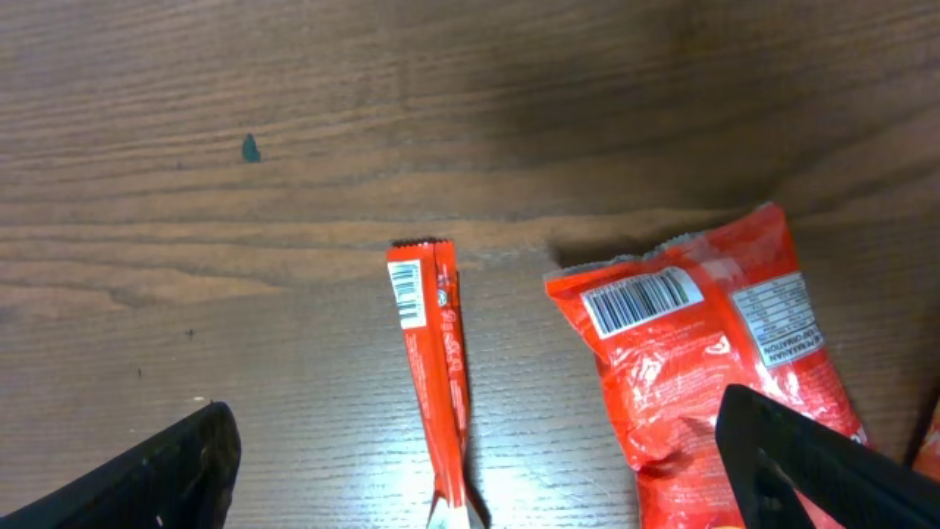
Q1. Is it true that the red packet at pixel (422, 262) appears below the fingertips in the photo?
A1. No.

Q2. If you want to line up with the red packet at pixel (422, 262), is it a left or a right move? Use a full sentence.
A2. The red packet at pixel (422, 262) lies to the gripper's left.

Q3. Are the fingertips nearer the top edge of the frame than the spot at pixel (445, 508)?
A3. Yes.

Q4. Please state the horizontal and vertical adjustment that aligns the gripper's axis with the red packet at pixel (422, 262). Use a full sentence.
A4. The sideways and vertical offset from the gripper's axis to the red packet at pixel (422, 262) is 2.2 centimetres left and 2.6 centimetres down.

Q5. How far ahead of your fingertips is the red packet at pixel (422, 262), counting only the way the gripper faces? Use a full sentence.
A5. Depth-wise, along the approach, the red packet at pixel (422, 262) lies in front of the fingers by 14.2 centimetres.

